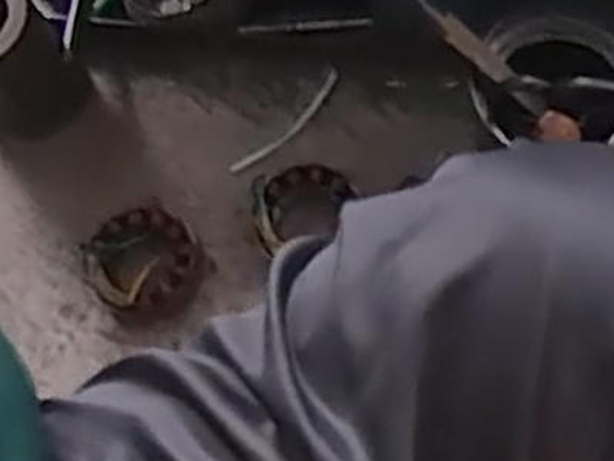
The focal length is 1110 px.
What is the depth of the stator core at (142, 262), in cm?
88.1
